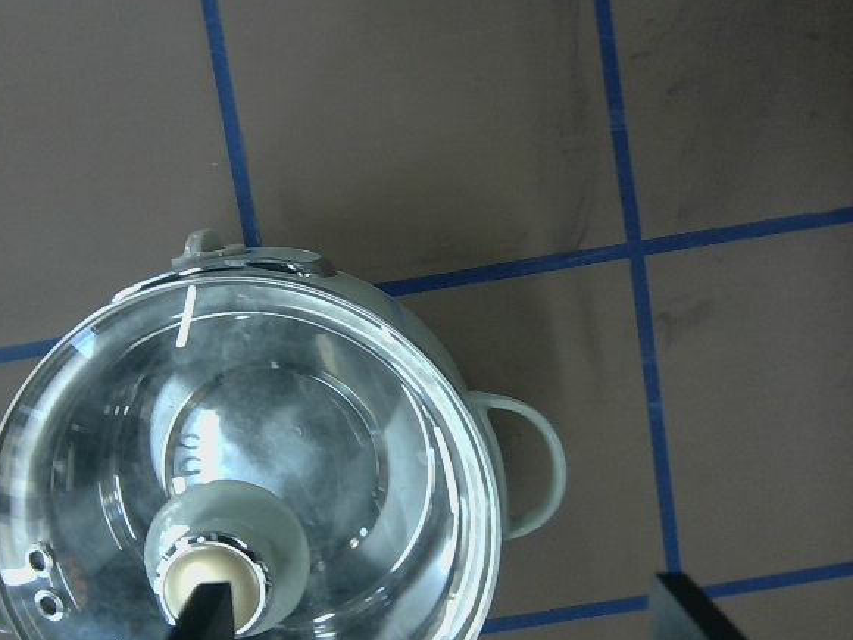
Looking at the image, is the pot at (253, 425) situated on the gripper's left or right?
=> Left
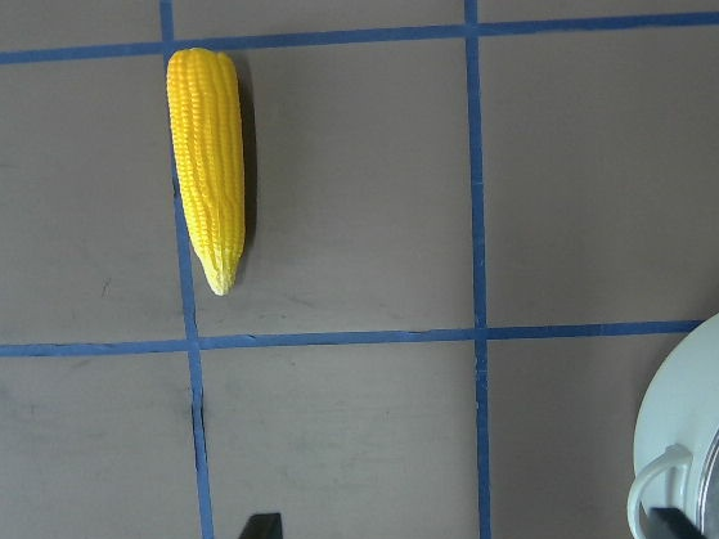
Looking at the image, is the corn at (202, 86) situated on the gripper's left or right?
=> Left
